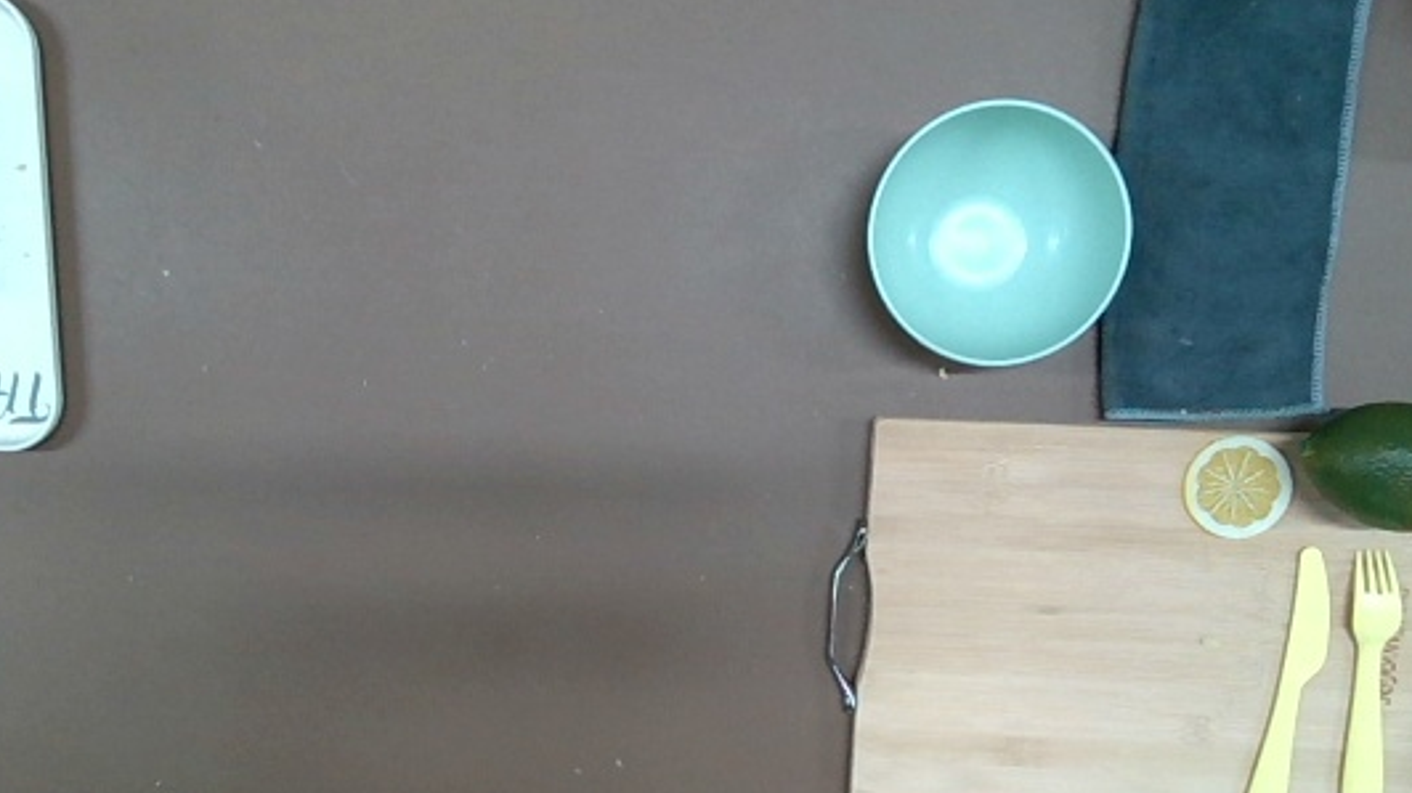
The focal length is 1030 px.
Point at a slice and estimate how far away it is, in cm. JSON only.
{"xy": [1243, 476], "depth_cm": 57.0}
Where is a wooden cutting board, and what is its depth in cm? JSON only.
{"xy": [1070, 653], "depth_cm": 59.5}
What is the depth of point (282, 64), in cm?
58.3
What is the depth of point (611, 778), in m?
0.636
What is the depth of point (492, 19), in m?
0.572
